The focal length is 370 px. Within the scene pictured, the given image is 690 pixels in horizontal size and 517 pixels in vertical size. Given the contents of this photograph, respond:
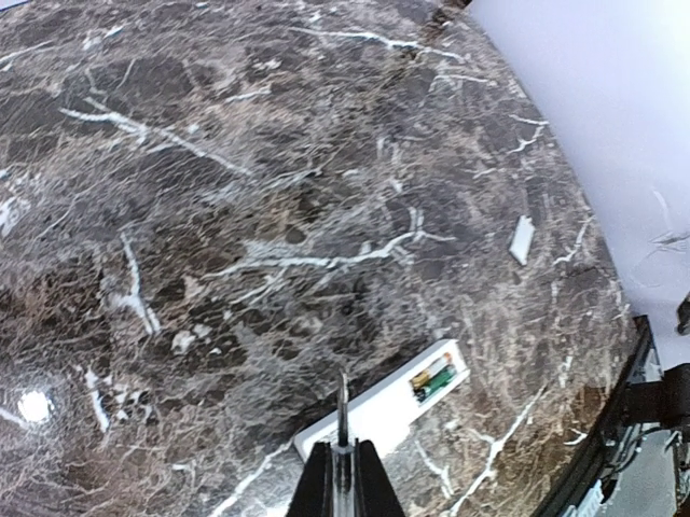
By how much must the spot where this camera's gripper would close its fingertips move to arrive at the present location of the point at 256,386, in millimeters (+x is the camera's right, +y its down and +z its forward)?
(-55, 29, 139)

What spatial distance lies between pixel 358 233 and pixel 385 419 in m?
0.146

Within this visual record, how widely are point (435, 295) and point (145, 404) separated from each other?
0.243 metres

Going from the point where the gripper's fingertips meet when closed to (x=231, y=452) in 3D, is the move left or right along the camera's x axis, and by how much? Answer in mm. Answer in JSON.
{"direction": "left", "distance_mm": 70}

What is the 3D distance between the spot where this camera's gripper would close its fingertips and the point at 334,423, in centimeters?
14.2

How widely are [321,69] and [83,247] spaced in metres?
0.270

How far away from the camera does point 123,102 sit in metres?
0.242

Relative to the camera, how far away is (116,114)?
0.778 feet

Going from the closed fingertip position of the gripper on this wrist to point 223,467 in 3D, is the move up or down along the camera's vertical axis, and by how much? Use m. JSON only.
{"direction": "down", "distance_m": 0.081}

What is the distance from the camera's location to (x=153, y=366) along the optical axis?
207 millimetres

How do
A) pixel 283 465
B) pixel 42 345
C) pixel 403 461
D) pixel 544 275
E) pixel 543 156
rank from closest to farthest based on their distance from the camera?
pixel 42 345, pixel 283 465, pixel 403 461, pixel 544 275, pixel 543 156

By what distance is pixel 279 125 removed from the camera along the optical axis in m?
0.296

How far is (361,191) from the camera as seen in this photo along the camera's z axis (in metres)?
0.311

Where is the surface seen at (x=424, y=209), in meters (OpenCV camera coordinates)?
(0.082, -0.047, 0.336)

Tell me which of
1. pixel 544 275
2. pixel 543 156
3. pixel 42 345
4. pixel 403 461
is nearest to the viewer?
pixel 42 345

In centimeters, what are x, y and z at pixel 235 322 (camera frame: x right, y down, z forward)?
(-6.7, 4.2, 23.8)

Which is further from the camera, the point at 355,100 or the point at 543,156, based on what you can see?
the point at 543,156

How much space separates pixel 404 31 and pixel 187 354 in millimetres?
454

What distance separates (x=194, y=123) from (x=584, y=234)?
537mm

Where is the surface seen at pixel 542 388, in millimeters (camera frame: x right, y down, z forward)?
(226, 140, 345)

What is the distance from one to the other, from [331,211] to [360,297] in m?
0.072

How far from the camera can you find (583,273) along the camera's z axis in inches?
17.41

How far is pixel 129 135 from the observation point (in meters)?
0.238

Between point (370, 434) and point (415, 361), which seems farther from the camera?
point (415, 361)

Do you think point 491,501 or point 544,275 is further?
point 544,275

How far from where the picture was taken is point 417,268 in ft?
1.029

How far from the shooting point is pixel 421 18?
1.482 feet
